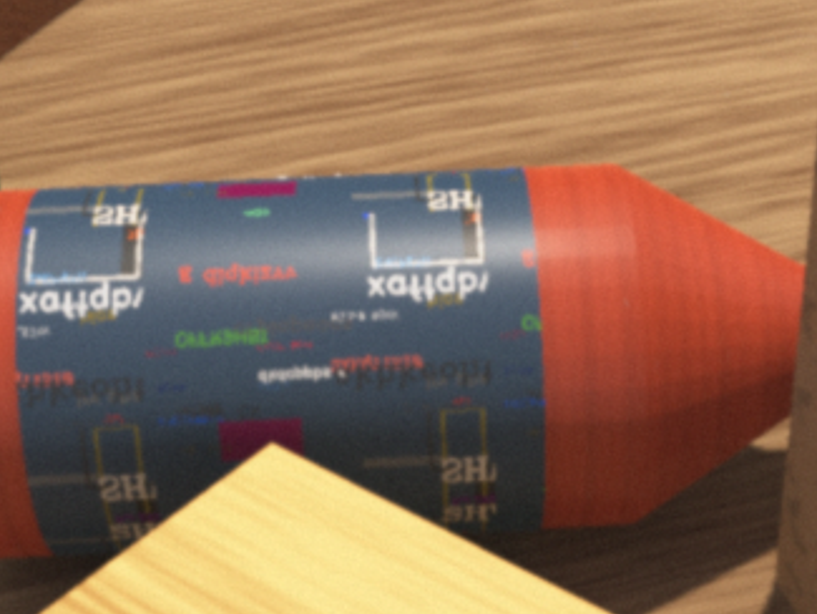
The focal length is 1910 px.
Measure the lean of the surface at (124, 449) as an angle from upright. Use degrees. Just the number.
11
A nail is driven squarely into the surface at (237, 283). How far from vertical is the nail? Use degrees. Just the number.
31
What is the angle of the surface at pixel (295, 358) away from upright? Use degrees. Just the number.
37
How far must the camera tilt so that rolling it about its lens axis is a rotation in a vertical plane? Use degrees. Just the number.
34
